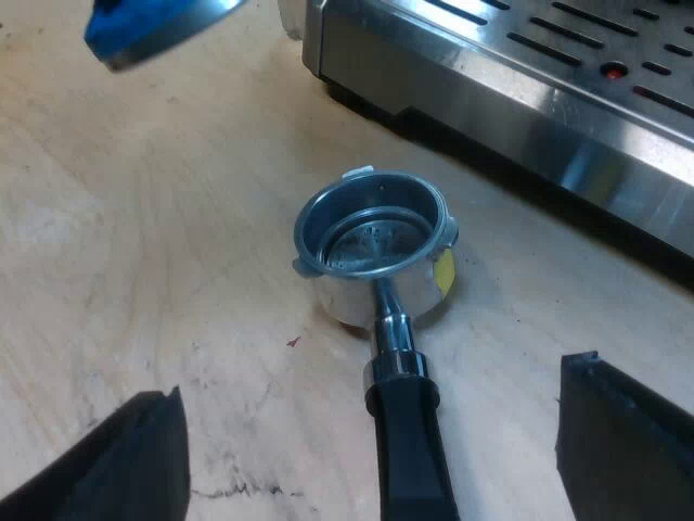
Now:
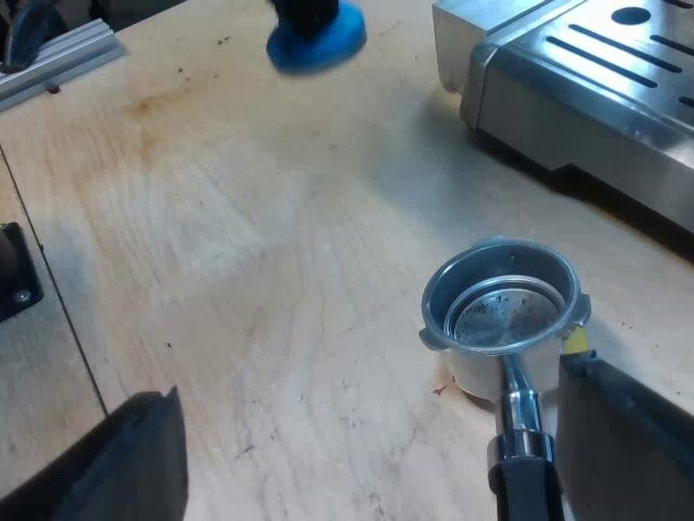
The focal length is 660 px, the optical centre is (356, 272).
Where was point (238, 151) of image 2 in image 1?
[67, 109]
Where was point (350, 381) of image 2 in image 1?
[200, 342]
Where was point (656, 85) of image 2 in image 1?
[486, 22]
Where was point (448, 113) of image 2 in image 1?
[292, 61]
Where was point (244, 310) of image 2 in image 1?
[81, 280]
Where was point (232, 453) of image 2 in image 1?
[73, 430]
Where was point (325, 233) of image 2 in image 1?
[168, 192]
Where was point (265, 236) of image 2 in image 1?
[101, 198]
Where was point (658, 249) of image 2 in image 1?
[497, 186]
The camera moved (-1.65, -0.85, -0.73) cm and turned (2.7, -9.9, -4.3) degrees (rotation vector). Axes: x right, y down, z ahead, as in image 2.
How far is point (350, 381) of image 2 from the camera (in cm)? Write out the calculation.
Same point in image 1: (200, 342)
Lens distortion: small
With the camera's turn undone = (200, 342) rotated by (-2.7, 9.9, 4.3) degrees = (310, 364)
Parallax in x = 310 − 350 = -40 px
Pixels from centre = 310 − 356 = -46 px
Depth = (focal length × move right − pixels from centre × move ahead) / parallax = (660 × (-1.65) − (-46) × (-0.73)) / (-40) = (-1089 − 33.58) / (-40) = -1122.58 / (-40) = 28.1 cm
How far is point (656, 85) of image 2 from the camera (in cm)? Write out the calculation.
Same point in image 1: (486, 22)
Lens distortion: small
With the camera's turn undone = (486, 22) rotated by (-2.7, 9.9, 4.3) degrees = (625, 60)
Parallax in x = 625 − 656 = -31 px
Pixels from centre = 625 − 356 = 269 px
Depth = (focal length × move right − pixels from centre × move ahead) / parallax = (660 × (-1.65) − 269 × (-0.73)) / (-31) = (-1089 − (-196.37)) / (-31) = -892.63 / (-31) = 28.8 cm
